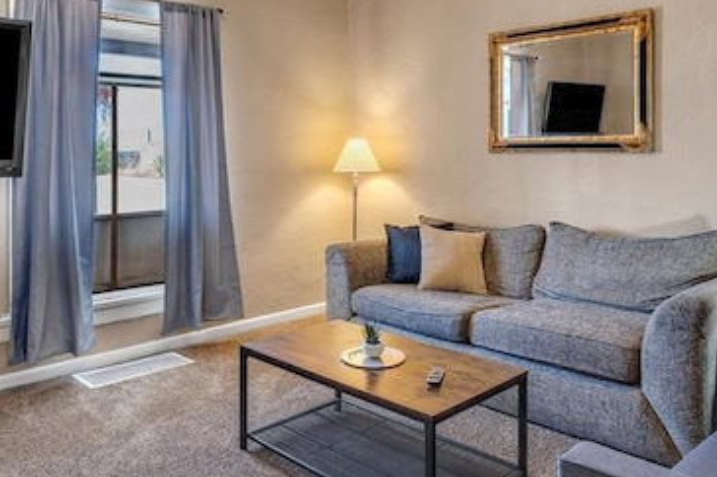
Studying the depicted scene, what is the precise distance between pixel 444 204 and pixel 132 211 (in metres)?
2.15

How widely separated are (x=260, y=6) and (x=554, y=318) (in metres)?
2.87

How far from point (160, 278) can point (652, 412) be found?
316cm

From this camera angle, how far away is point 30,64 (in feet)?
11.0

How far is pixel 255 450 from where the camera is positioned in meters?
2.92

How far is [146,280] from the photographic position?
462cm

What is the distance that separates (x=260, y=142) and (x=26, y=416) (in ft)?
7.33

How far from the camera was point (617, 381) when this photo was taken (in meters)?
2.91

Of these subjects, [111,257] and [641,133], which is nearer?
[641,133]

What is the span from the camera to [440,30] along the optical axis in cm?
450

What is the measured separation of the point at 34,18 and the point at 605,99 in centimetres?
318

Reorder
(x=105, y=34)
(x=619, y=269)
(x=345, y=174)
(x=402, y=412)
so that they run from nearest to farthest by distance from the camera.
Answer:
(x=402, y=412), (x=619, y=269), (x=105, y=34), (x=345, y=174)

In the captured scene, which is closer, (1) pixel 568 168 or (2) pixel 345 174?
(1) pixel 568 168

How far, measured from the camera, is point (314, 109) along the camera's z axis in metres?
4.89

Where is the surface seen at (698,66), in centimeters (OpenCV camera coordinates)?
(176, -90, 340)

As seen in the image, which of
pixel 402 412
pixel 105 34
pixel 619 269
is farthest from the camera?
pixel 105 34

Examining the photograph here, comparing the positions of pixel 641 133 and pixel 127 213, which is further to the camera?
pixel 127 213

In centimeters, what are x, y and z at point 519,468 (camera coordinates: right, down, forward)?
(60, 86, 262)

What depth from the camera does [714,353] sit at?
271 cm

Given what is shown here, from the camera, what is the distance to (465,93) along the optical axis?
441 centimetres

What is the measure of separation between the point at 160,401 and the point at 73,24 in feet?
6.86

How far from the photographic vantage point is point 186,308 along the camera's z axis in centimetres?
422

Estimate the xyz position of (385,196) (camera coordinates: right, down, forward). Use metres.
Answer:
(0.20, -0.33, 5.01)
